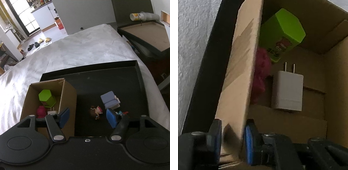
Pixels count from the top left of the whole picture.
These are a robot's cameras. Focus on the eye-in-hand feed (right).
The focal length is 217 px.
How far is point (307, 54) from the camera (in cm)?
30.0
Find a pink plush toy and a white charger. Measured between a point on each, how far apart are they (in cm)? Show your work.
Pink plush toy: at (262, 73), depth ≈ 23.9 cm
White charger: at (287, 92), depth ≈ 24.6 cm
Offset across the image ≈ 3.8 cm
Depth offset = 24.6 − 23.9 = 0.7 cm
Total distance = √(offset across the image² + depth offset²) = √(3.8² + 0.7²) = 3.9 cm
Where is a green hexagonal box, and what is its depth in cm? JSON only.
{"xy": [283, 33], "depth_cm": 23.5}
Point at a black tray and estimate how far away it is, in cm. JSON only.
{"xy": [205, 64], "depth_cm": 24.2}
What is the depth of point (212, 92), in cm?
23.5
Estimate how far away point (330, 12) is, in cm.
24.1
